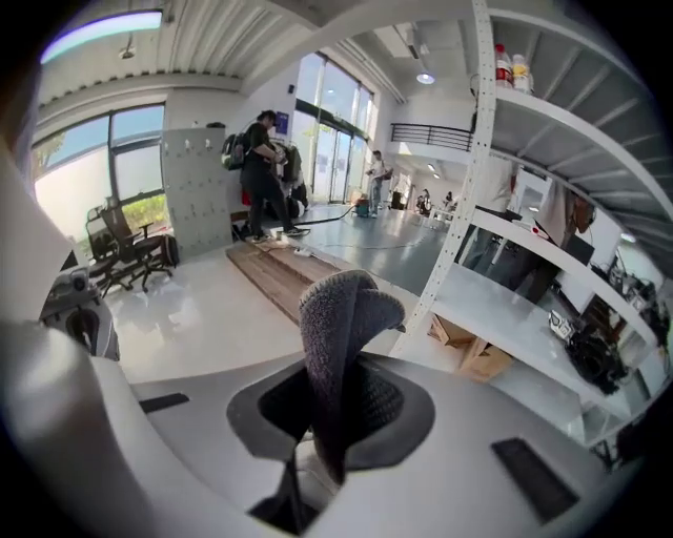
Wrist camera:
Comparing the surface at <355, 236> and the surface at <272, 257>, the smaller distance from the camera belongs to the surface at <272, 257>.
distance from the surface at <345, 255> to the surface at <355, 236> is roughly 71 centimeters
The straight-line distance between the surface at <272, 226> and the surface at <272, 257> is 91 centimeters.
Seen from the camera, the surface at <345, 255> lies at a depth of 174 centimeters.
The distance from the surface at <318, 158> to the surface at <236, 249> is 341 centimeters.
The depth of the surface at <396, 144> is 489 centimeters.
